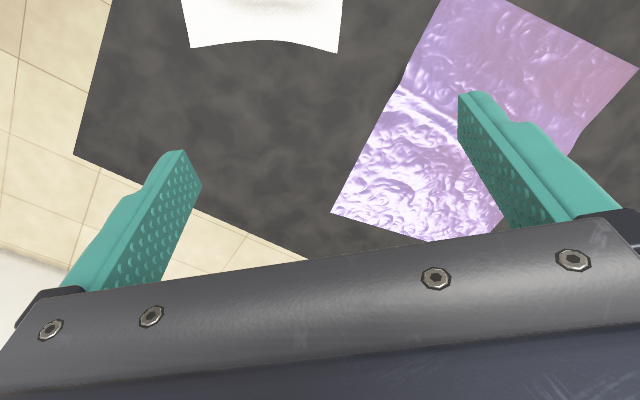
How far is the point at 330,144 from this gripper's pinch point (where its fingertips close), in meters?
0.314

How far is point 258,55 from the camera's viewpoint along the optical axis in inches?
15.55

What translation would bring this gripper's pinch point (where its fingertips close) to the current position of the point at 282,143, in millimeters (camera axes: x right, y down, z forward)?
(-47, -48, 310)

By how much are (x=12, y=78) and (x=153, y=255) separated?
4.670 feet

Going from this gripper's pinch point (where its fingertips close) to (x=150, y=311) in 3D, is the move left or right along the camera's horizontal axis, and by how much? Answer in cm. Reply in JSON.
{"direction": "left", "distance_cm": 3.1}

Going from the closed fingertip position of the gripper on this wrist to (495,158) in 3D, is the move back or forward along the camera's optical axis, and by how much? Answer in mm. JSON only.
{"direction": "back", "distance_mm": 42}

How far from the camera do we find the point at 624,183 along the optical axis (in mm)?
495

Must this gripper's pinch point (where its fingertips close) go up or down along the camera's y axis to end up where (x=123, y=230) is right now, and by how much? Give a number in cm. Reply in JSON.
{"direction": "down", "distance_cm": 3.3}

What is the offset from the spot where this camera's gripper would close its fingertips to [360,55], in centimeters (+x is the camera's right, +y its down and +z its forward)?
(4.4, -13.3, 24.3)

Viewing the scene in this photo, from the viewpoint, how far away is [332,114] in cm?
43.6

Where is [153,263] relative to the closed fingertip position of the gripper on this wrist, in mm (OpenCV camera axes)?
(-54, 44, -32)

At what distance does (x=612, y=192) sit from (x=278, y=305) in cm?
60.5

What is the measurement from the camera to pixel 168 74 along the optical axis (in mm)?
408

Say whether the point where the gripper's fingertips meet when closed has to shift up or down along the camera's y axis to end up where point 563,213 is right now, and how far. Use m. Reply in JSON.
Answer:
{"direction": "down", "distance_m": 0.026}

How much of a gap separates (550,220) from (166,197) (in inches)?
4.71

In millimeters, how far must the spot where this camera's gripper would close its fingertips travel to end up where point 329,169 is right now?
334

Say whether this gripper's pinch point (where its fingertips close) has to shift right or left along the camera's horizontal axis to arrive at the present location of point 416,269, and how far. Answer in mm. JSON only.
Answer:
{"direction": "right", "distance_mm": 17}

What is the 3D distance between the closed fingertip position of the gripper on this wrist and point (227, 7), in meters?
0.288

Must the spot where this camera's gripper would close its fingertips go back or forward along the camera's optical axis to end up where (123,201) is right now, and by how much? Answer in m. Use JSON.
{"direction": "back", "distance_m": 0.024}

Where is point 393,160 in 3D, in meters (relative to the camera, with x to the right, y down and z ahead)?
(0.096, -0.052, 0.475)
